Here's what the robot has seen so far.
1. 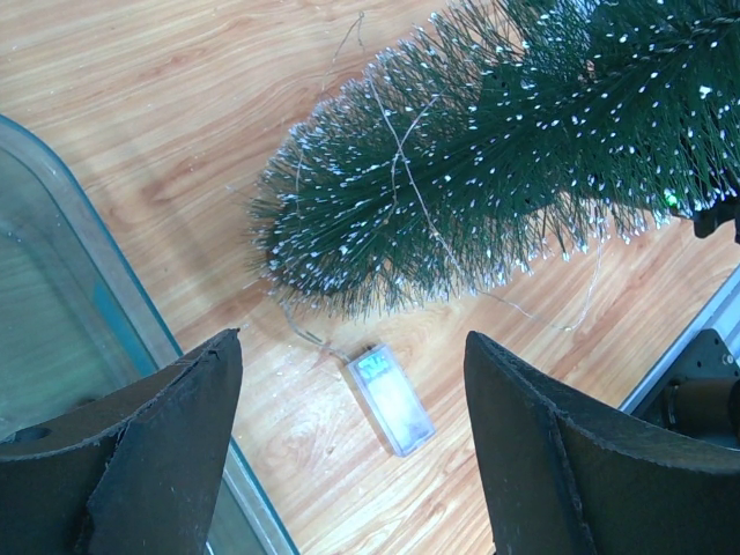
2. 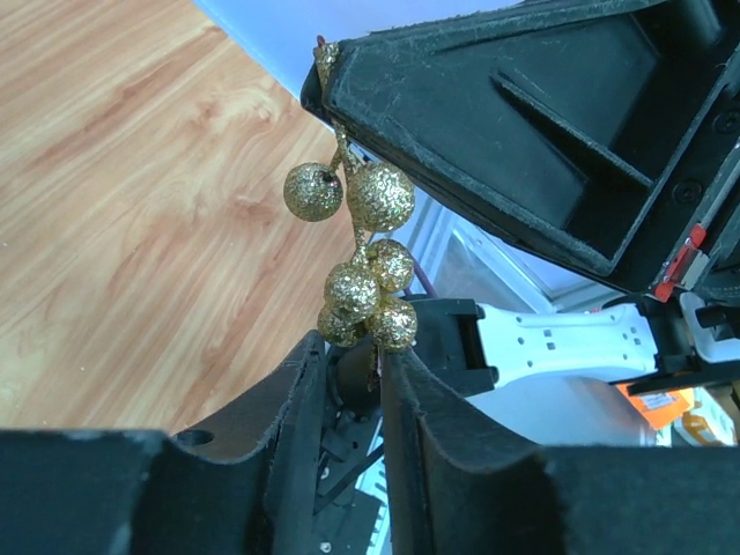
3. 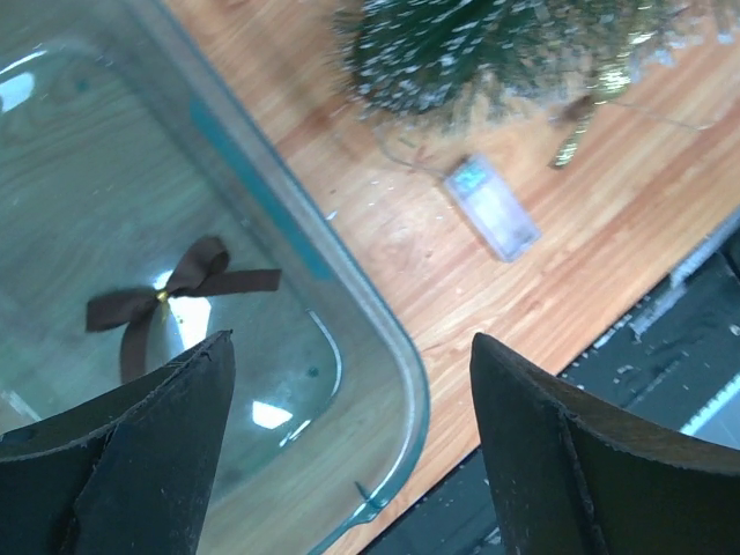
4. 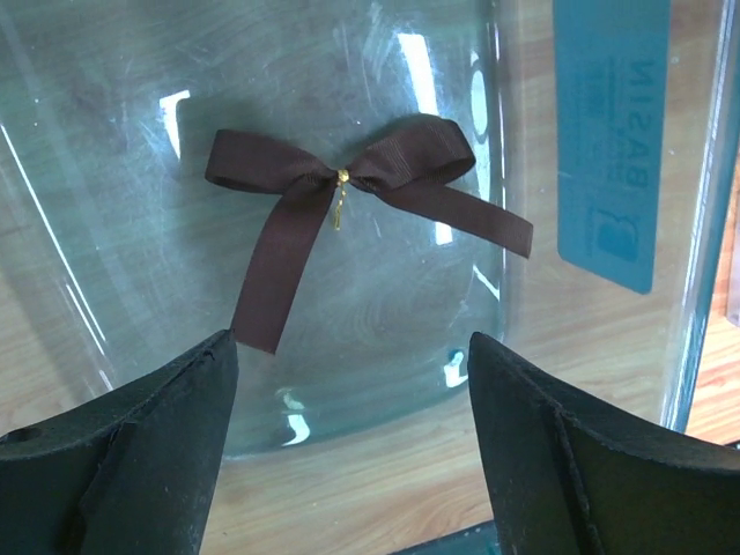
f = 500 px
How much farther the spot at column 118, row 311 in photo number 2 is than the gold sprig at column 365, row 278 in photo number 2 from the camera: 0.24 meters.
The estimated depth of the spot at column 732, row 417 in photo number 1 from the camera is 0.42 meters.
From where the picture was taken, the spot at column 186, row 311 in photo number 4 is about 0.22 meters away.
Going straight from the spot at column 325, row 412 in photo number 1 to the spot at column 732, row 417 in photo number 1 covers 0.34 meters.
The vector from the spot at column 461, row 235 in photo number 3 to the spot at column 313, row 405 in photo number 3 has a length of 0.16 meters.
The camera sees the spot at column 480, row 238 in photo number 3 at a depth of 0.37 meters.
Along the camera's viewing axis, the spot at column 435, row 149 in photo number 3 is 0.36 meters out.
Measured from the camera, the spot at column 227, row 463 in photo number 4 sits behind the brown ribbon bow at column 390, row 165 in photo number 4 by 0.06 meters.
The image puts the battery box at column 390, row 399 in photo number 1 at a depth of 0.36 meters.
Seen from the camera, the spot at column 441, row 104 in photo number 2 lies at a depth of 0.10 meters.
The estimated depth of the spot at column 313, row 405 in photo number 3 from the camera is 0.36 meters.
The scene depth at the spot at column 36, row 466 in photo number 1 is 0.05 meters.
